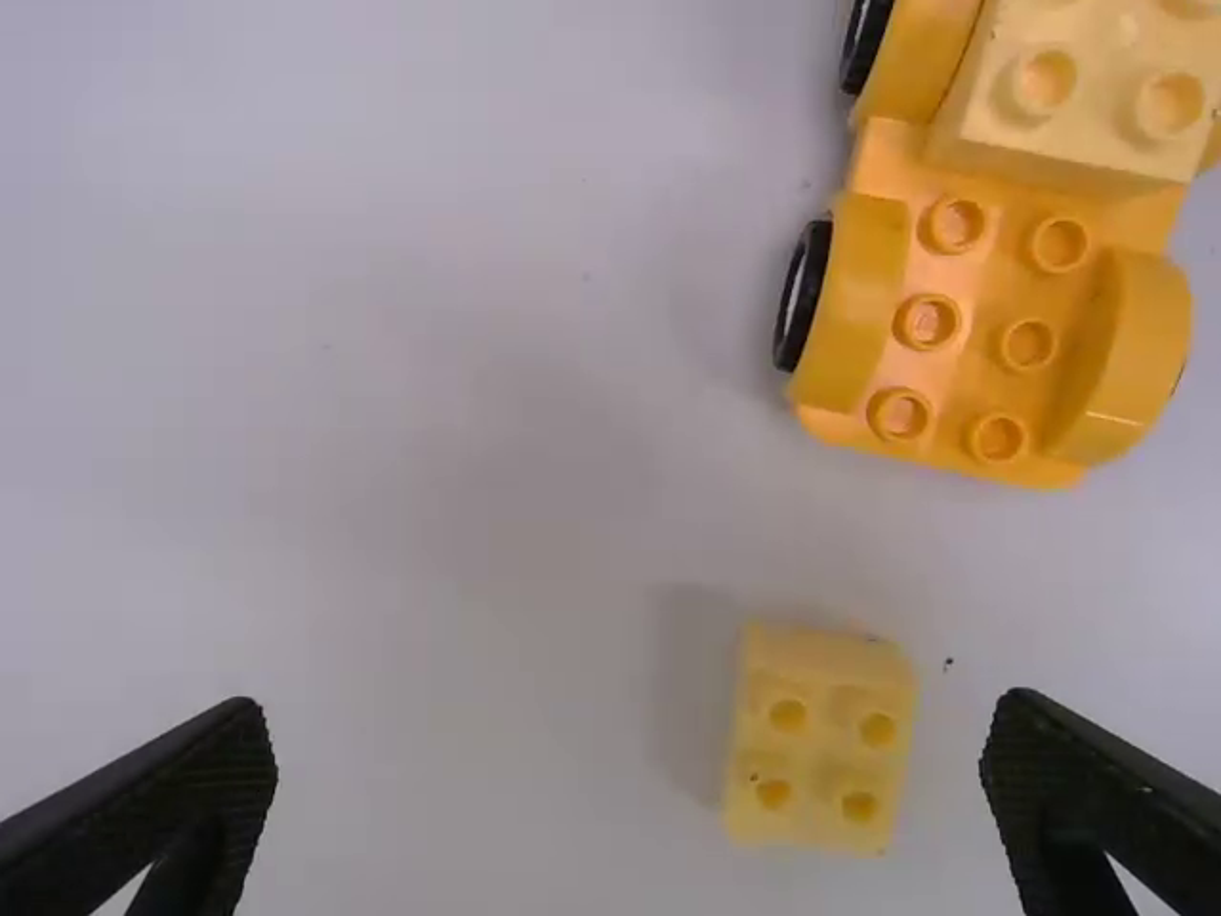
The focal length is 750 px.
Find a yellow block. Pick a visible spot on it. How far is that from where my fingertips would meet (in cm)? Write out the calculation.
Where the fingertips would meet: at (630, 735), depth ≈ 9.5 cm
Yellow block: at (823, 741), depth ≈ 13.8 cm
Ahead = object depth - fingertip depth = 13.8 - 9.5 = 4.3 cm
Right of the fingertips ≈ 3.6 cm
Down from the fingertips ≈ 1.7 cm
Total distance = √(ahead² + right² + down²) = √(4.3² + 3.6² + 1.7²) = 5.9 cm
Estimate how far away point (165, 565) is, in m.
0.170
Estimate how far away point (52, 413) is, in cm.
16.6
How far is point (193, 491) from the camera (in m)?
0.166
